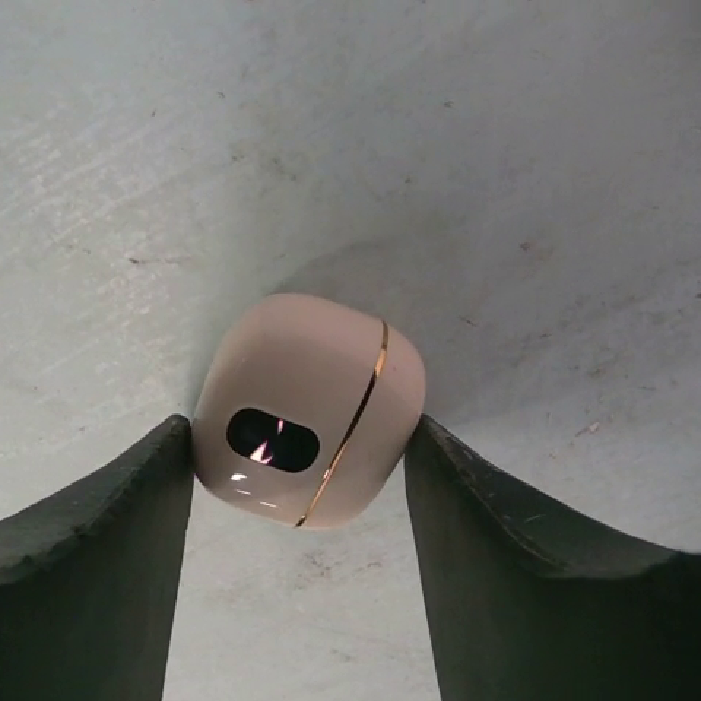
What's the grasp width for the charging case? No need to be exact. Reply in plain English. That'd be about 0.04 m.
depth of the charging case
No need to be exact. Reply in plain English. Depth: 0.12 m.
